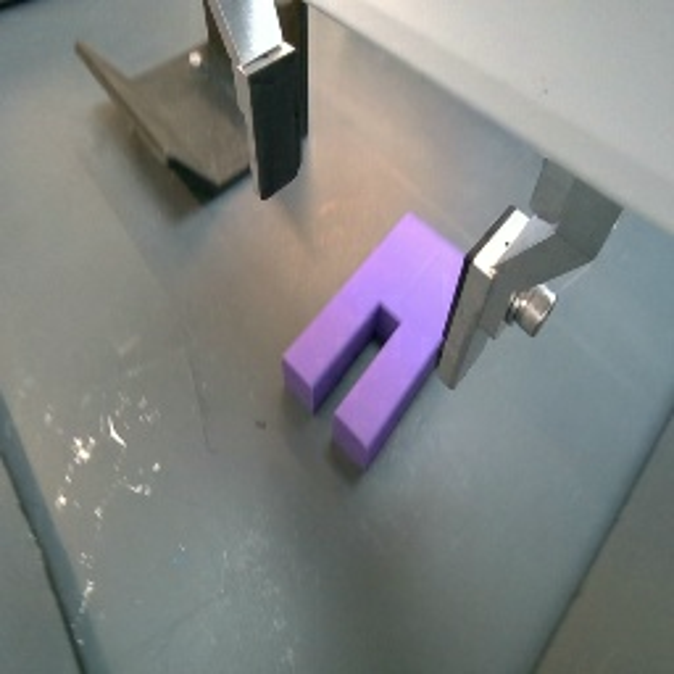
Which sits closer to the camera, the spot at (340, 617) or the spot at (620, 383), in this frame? The spot at (340, 617)
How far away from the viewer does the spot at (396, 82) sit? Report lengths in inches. 13.0 inches
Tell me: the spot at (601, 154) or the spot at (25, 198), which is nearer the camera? The spot at (601, 154)
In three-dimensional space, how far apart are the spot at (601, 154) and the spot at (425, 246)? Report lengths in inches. 6.6 inches
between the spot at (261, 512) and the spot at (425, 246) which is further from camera The spot at (425, 246)
